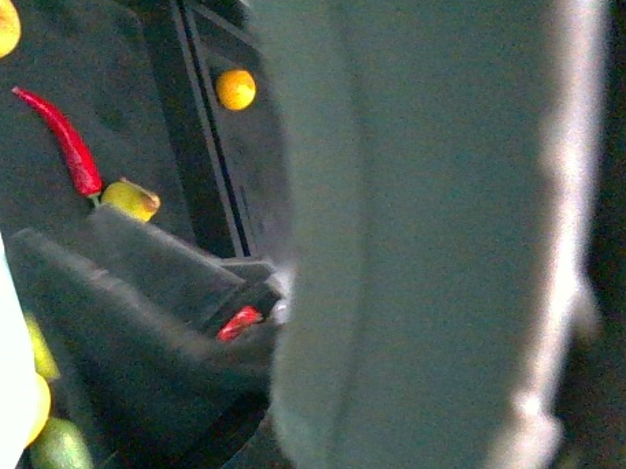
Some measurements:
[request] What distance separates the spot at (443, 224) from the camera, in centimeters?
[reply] Looks like 7.7cm.
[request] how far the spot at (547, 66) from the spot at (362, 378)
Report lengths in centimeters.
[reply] About 5.0cm.
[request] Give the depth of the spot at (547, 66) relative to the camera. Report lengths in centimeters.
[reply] I'd say 7.0cm.
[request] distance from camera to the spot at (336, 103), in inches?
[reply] It's 3.2in away.
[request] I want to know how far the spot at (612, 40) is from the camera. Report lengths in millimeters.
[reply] Estimated at 94mm.
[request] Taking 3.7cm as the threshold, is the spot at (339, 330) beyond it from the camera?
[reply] Yep.
